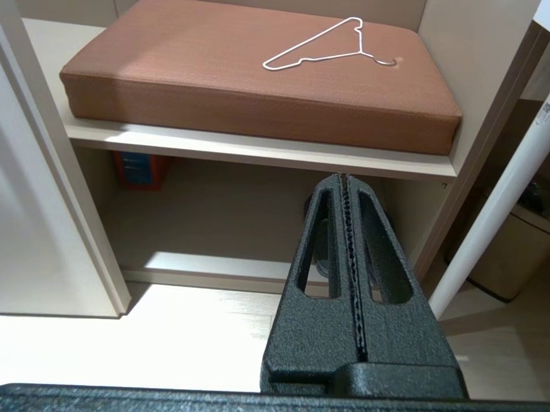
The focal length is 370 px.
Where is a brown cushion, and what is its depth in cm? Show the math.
Pixel: (168, 70)
Opposite edges: (78, 52), (448, 91)
Size in pixels = sqrt((448 - 78)^2 + (91 - 52)^2) = 372 px
Actual size: about 66.0 cm
Distance = focal length * actual size / size in pixels = 370 * 66.0 / 372 = 65.6 cm
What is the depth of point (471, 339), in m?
0.87
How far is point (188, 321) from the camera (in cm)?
83.3
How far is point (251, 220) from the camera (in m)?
0.99
